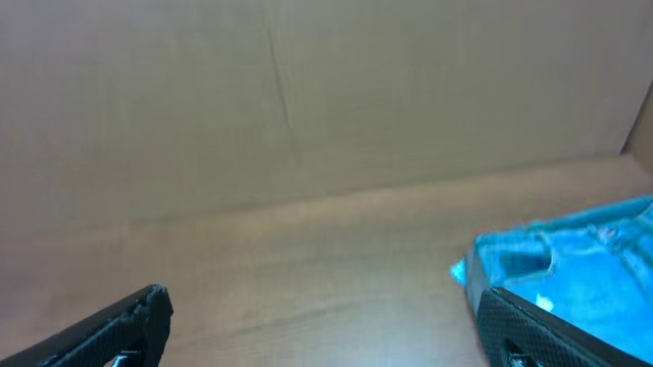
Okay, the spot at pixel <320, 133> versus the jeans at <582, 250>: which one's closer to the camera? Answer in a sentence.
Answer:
Weighing the spot at pixel <320, 133> against the jeans at <582, 250> for camera distance, the nearer is the jeans at <582, 250>.
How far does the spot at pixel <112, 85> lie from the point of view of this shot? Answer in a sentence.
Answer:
The spot at pixel <112, 85> appears at a camera distance of 55.9 cm.
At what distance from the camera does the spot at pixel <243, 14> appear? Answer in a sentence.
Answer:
Measured from the camera, the spot at pixel <243, 14> is 49.2 cm away.
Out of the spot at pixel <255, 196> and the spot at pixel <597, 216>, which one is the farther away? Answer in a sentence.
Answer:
From the camera's viewpoint, the farther of the spot at pixel <255, 196> and the spot at pixel <597, 216> is the spot at pixel <255, 196>.
